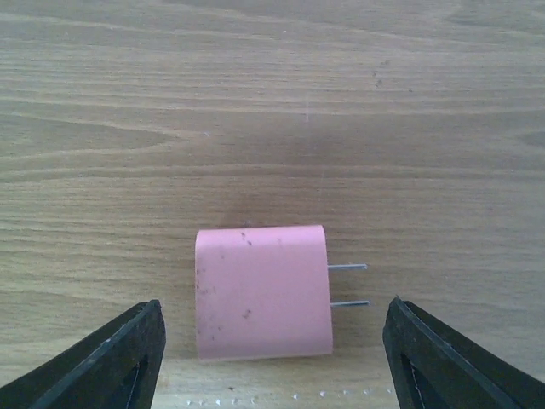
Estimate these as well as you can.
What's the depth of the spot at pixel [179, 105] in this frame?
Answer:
14.3 cm
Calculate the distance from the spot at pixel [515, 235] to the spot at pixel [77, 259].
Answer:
17.6 cm
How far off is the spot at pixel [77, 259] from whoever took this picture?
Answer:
13.2 cm
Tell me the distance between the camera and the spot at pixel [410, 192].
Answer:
13.6 cm
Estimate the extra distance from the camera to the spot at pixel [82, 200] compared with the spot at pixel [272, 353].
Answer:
3.4 cm
